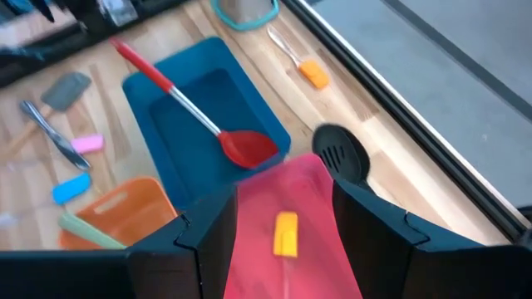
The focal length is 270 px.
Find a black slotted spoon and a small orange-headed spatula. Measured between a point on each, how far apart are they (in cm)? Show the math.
Black slotted spoon: pixel (339, 154), depth ~ 41.8 cm
Small orange-headed spatula: pixel (286, 232), depth ~ 38.3 cm
Offset across the image ~ 14.0 cm
Depth offset = 41.8 - 38.3 = 3.5 cm
Straight-line distance = sqrt(offset across the image**2 + depth offset**2) = sqrt(14.0**2 + 3.5**2) = 14.4 cm
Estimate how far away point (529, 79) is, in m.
1.432
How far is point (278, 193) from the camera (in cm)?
41.8
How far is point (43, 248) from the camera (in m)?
0.409
